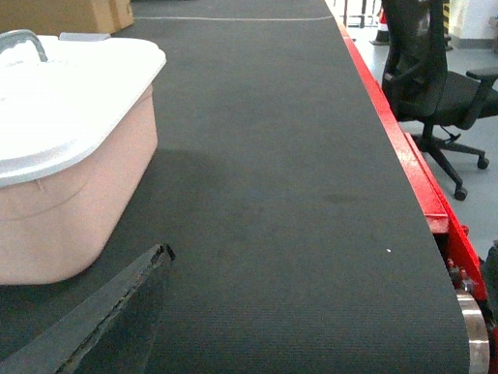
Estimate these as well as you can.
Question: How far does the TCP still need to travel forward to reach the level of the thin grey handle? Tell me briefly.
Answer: 322 mm in the pointing direction.

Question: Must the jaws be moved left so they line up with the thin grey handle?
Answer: yes

